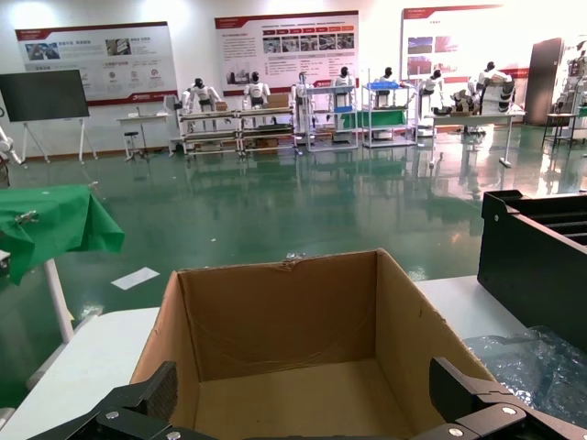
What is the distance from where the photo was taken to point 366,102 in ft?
21.926

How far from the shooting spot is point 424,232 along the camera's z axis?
3.010 metres

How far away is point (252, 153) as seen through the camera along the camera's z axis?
22.227 feet

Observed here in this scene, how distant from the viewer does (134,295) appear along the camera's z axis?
228.7 cm

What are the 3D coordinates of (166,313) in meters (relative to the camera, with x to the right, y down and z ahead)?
(-0.119, 0.091, 0.343)

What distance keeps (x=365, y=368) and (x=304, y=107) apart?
6479mm

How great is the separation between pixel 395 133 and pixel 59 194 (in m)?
6.439

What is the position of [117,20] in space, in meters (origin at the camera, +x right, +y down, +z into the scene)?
(-3.065, -3.499, 6.301)

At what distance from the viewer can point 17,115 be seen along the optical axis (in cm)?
583.1

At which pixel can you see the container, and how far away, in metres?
(540, 266), 0.468 metres

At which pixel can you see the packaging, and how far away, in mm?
[531,363], 430 mm

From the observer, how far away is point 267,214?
3.632 metres

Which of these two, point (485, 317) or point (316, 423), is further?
point (485, 317)

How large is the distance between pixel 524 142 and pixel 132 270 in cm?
634.0

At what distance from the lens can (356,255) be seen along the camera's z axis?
1.371 feet

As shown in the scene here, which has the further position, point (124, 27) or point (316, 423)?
point (124, 27)

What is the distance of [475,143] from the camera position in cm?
635.8

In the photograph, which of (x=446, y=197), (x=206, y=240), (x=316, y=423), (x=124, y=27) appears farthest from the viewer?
(x=124, y=27)

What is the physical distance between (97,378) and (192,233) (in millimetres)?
2844
